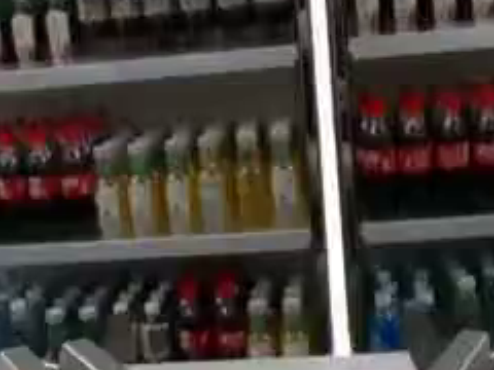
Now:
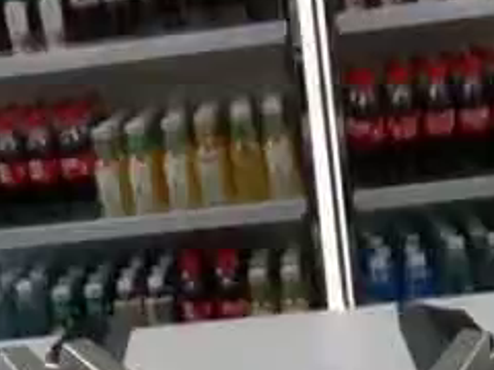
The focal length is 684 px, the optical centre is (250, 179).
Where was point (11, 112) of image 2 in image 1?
[18, 126]
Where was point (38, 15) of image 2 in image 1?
[44, 29]
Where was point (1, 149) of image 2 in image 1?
[1, 164]
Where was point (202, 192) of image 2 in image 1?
[204, 217]
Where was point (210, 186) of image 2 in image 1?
[213, 211]
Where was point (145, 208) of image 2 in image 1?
[144, 231]
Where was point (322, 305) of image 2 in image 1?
[322, 341]
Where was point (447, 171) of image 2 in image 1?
[460, 206]
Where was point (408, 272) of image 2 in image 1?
[415, 310]
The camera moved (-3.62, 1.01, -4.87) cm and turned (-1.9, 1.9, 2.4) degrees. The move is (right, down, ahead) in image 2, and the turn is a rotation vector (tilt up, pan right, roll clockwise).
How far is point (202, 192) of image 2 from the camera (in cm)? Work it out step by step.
Same point in image 1: (204, 217)
Lens distortion: small
With the camera's turn undone = (204, 217) rotated by (1.9, -1.9, -2.4) degrees = (182, 197)
Parallax in x = 182 - 202 = -20 px
Pixels from centre = 182 - 250 = -68 px
Depth = (focal length * move right - pixels from centre * move ahead) / parallax = (684 * (-3.62) - (-68) * (-4.87)) / (-20) = (-2476.08 - 331.16) / (-20) = -2807.24 / (-20) = 140.4 cm
